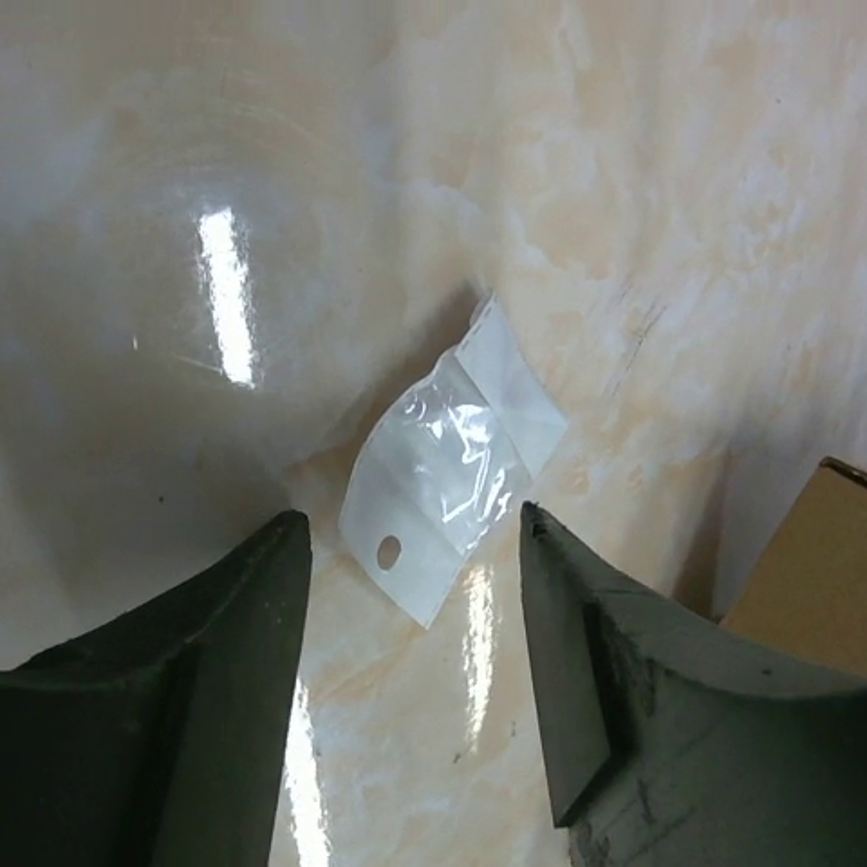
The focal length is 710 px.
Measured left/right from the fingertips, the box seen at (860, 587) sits 13.4 centimeters to the right.
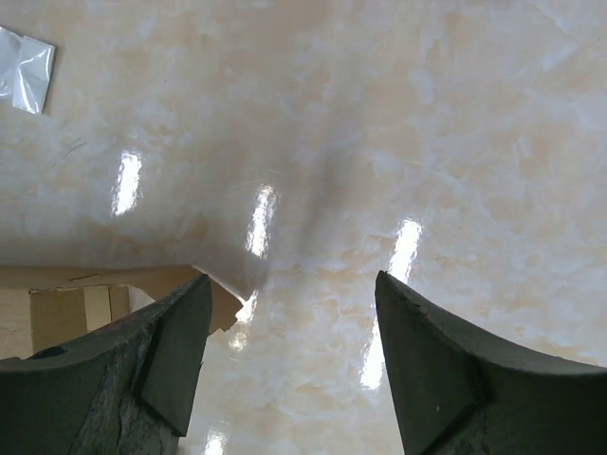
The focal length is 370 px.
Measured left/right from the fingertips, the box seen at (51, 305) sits 13.9 centimeters to the left.
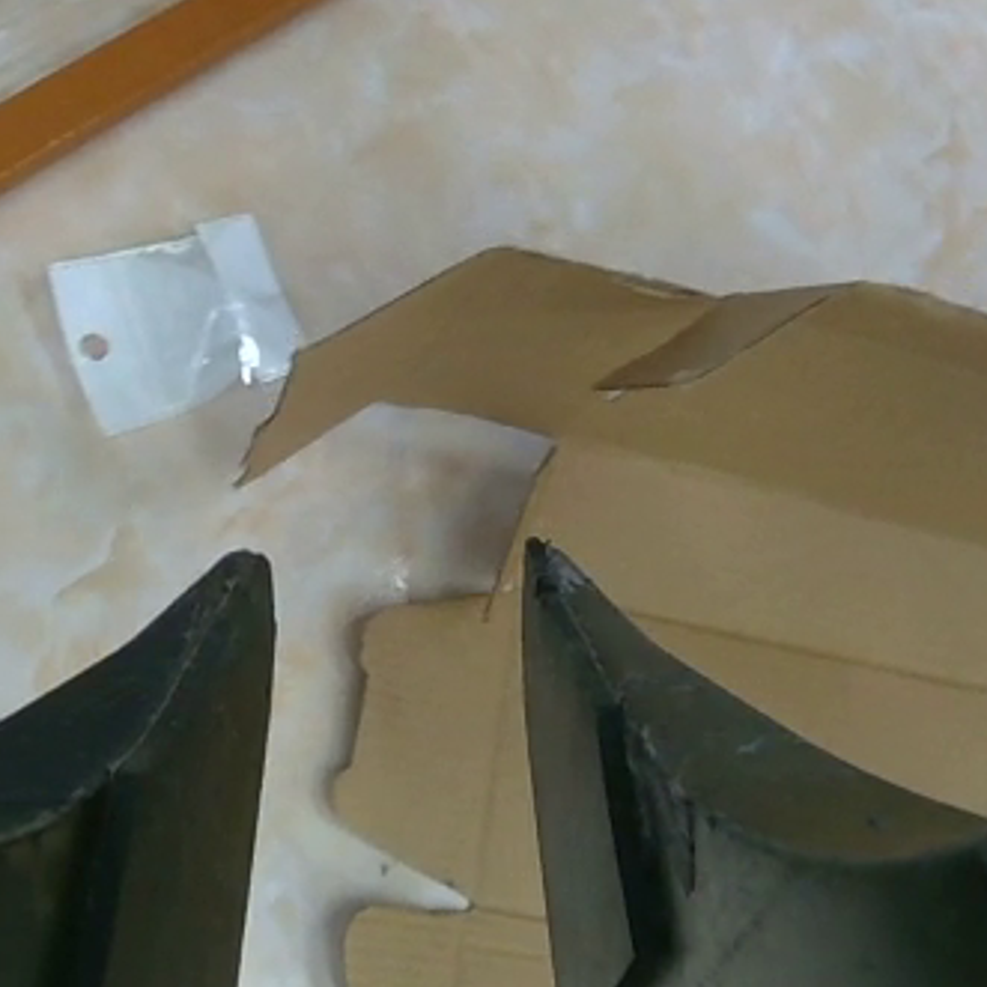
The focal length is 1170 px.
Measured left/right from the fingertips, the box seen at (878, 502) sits 15.1 centimeters to the right.
